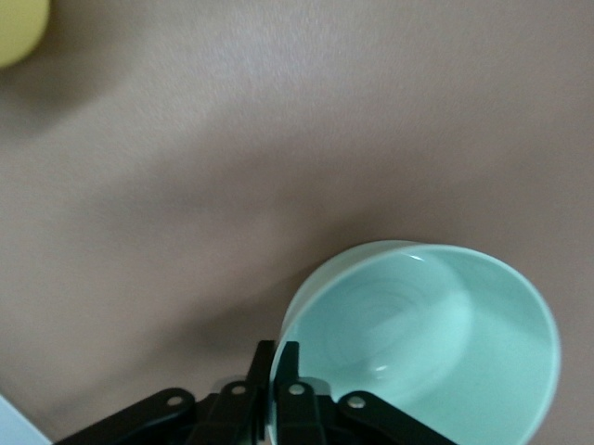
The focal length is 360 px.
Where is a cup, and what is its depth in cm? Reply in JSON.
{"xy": [433, 328], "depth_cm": 19.2}
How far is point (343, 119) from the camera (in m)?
0.148
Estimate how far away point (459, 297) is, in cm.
18.6
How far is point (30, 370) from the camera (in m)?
0.170
